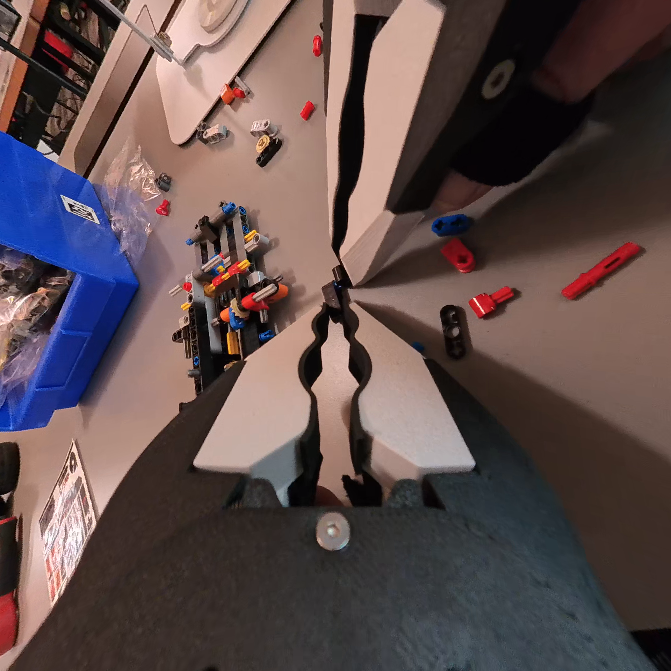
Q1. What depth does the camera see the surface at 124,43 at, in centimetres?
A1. Its depth is about 39.8 cm.

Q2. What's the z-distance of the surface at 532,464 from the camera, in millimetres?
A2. It's about 63 mm away.

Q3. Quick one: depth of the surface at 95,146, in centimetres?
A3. The camera is 41.5 cm from the surface at 95,146.

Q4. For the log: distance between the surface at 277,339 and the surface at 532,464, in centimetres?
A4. Around 8.3 cm.

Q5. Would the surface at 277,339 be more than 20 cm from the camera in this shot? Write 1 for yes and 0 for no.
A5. 0

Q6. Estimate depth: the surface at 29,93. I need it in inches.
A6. It's 46.3 in away.

